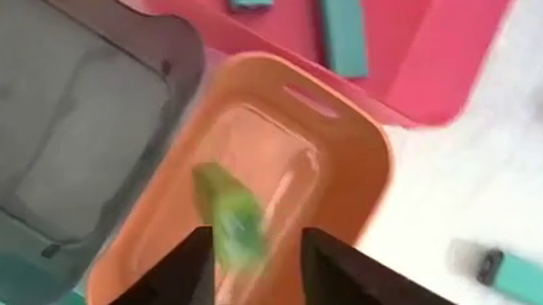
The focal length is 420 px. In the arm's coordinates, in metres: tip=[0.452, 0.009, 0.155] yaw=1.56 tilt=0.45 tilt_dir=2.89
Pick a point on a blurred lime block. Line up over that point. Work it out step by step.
Blurred lime block: pixel (230, 219)
Spot straight below the gripper: (201, 227)
Offset right in the image: about 0.015 m
Offset up in the image: about 0.005 m
Image right, in the arm's axes = (cos(yaw), sin(yaw)) = (cos(1.56), sin(1.56)) = (0.011, 1.000)
Image up, in the arm's axes = (-sin(yaw), cos(yaw)) = (-1.000, 0.011)
Move = offset right * image right + offset up * image up = 0.015 * (0.011, 1.000) + 0.005 * (-1.000, 0.011) = (-0.005, 0.015) m
Target = tip + move = (0.452, 0.009) + (-0.005, 0.015) = (0.447, 0.024) m
Distance to move = sqrt((-0.005)^2 + 0.015^2) = 0.016 m
Lined up already (within 0.02 m)? 0.016 < 0.02, so yes
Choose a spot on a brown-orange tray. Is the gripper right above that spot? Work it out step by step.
Brown-orange tray: pixel (318, 204)
Spot straight below the gripper: (201, 227)
Offset right in the image: about 0.072 m
Offset up in the image: about 0.015 m
Image right, in the arm's axes = (cos(yaw), sin(yaw)) = (cos(1.56), sin(1.56)) = (0.011, 1.000)
Image up, in the arm's axes = (-sin(yaw), cos(yaw)) = (-1.000, 0.011)
Move = offset right * image right + offset up * image up = 0.072 * (0.011, 1.000) + 0.015 * (-1.000, 0.011) = (-0.014, 0.072) m
Target = tip + move = (0.452, 0.009) + (-0.014, 0.072) = (0.438, 0.081) m
Distance to move = sqrt((-0.014)^2 + 0.072^2) = 0.073 m
Lined up (within 0.02 m)? 0.073 >= 0.02, so no
